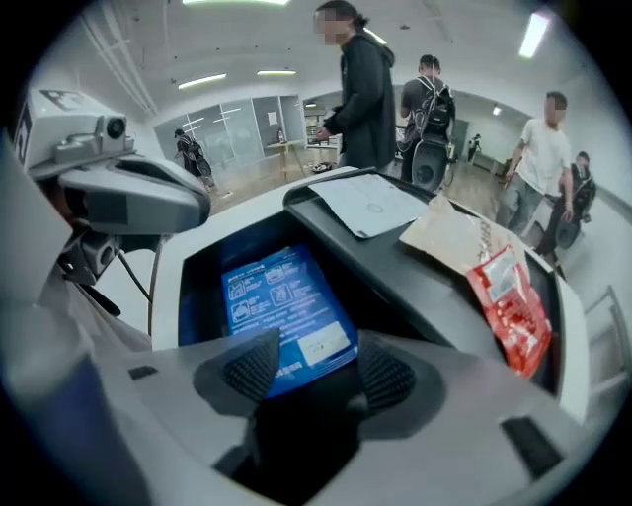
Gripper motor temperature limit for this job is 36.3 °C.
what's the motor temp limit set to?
The gripper motor temperature limit is 36.3 °C.
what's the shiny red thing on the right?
A red plastic packet
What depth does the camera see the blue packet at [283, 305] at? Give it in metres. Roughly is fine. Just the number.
0.12
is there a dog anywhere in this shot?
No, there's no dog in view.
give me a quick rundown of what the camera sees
The gripper is over an open bin in a bright indoor room, with packaged items in and around it. Several people are standing or walking in the background, and there are glass panels along the far wall.
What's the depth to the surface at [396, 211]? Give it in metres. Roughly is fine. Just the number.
0.11
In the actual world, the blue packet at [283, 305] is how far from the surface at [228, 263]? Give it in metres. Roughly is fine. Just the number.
0.07
